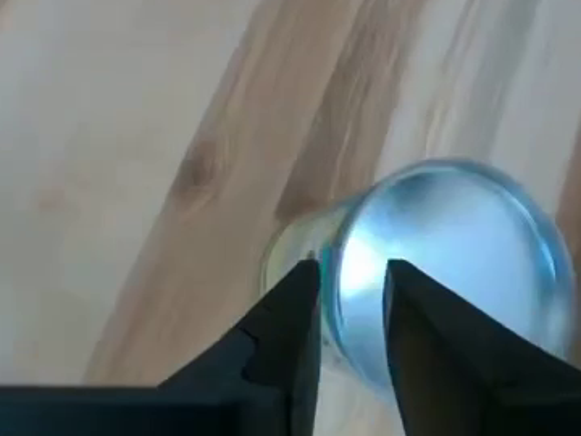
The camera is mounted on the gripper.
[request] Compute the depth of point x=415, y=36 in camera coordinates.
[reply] 24.8 centimeters
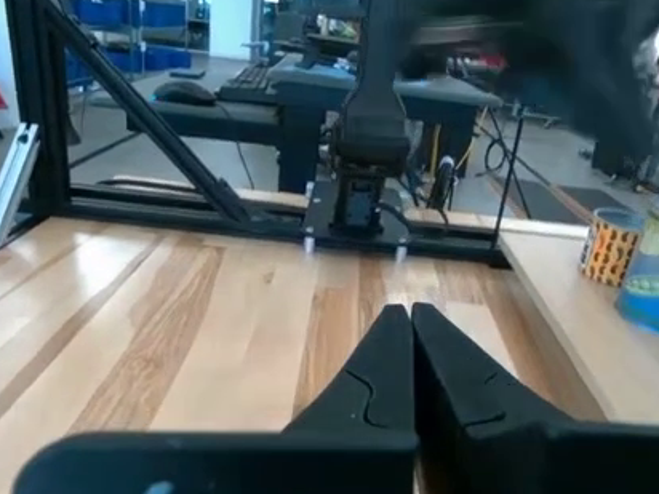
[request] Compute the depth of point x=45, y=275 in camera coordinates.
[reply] 49.7 centimeters
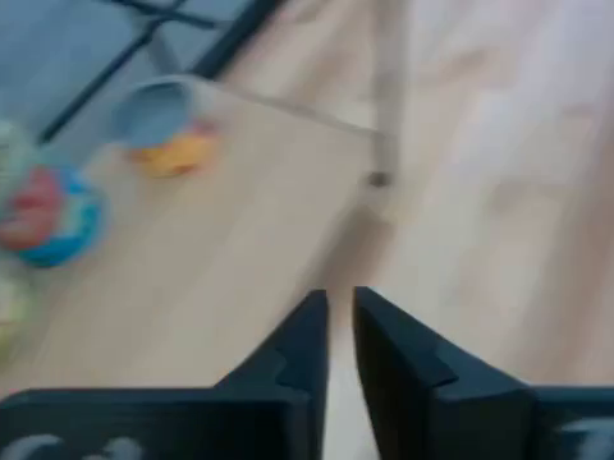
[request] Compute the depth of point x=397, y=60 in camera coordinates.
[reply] 37.8 centimeters
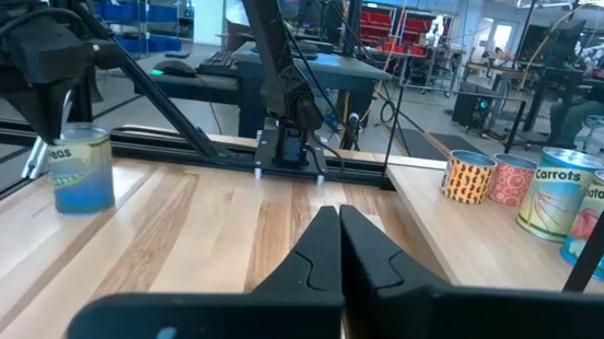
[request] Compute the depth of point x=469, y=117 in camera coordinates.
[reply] 404.6 centimeters
